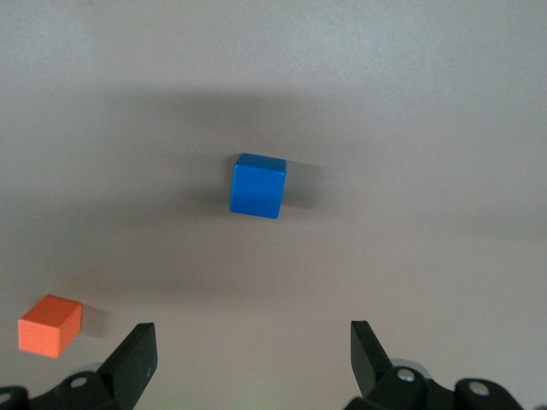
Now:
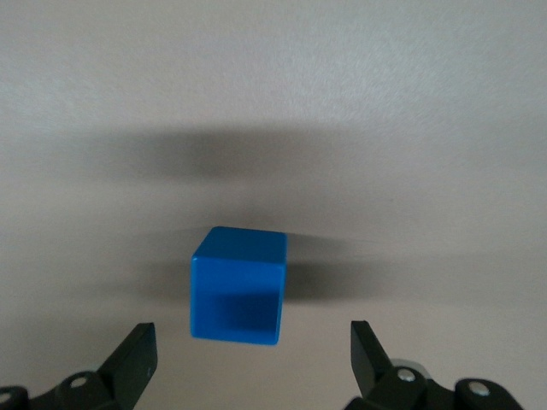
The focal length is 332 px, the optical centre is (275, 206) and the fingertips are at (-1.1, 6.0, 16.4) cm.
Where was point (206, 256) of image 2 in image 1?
[242, 164]
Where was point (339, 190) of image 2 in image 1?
[323, 135]
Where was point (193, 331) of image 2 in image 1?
[231, 207]
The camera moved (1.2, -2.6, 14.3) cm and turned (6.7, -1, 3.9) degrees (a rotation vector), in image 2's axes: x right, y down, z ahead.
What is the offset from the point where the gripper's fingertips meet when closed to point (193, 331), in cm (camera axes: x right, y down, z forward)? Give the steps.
Match in image 1: (231, 207)
Lens distortion: small
Without the rotation = (231, 207) rotated by (-6.7, 1, -3.9) degrees = (238, 249)
Disparity in y = 249 - 331 = -82 px
Pixels from centre = 249 - 206 = 43 px
Depth = (focal length * move down - pixels from centre * move ahead) / disparity = (332 * (-2.6) - 43 * 14.3) / (-82) = (-863.2 - 614.9) / (-82) = -1478.1 / (-82) = 18.0 cm
Right of the camera = (x - centre x) * depth / focal length = (193 - 275) * 18.0 / 332 = -4.4 cm
Down from the camera = (y - centre y) * depth / focal length = (331 - 206) * 18.0 / 332 = 6.8 cm
Offset = (right, down, depth) - fingertips = (-4.4, 6.8, 18.0) - (-1.1, 6.0, 16.4) = (-3.3, 0.8, 1.6) cm
Between the fingers? no
